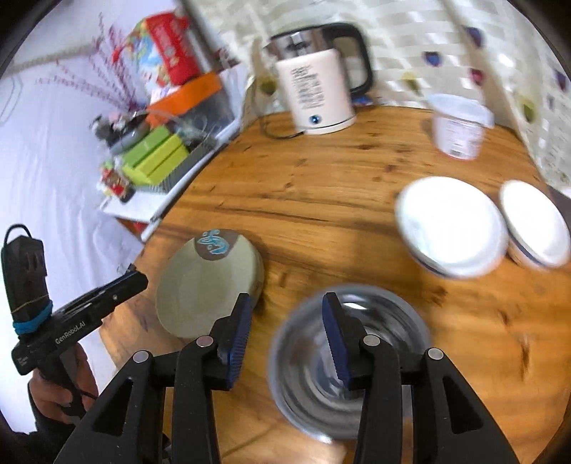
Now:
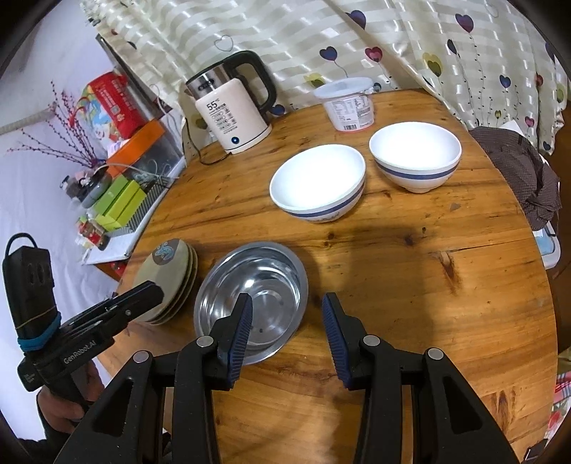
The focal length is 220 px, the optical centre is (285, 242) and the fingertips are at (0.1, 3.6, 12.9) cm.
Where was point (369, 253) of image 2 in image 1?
[473, 322]
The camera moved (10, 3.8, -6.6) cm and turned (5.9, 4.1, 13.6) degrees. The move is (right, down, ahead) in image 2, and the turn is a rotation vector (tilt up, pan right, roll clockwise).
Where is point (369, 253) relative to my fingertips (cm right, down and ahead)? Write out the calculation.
Same point in image 1: (473, 322)
Lens distortion: too large to triangulate
Depth by eye ≈ 21.6 cm
Right of the camera ≈ 8.7 cm
Down from the camera ≈ 1.1 cm
Offset = (right, down, depth) - fingertips = (8.7, 1.1, 21.6) - (0.1, 3.6, 12.9) = (8.6, -2.5, 8.7) cm
Between the fingers? no
